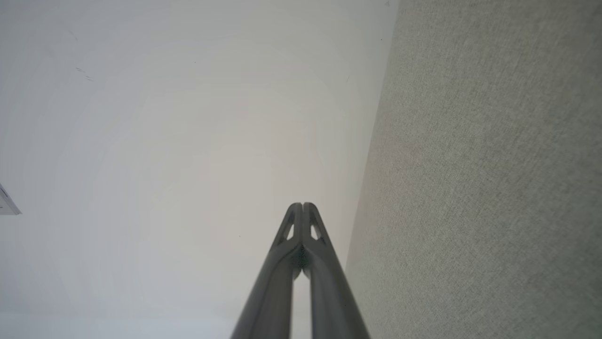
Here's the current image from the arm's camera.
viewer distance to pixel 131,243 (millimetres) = 637
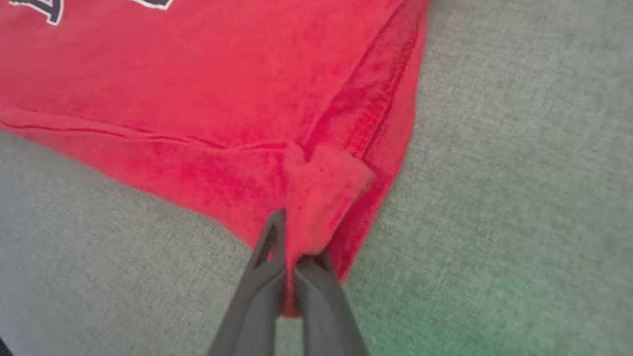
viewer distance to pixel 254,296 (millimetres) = 68
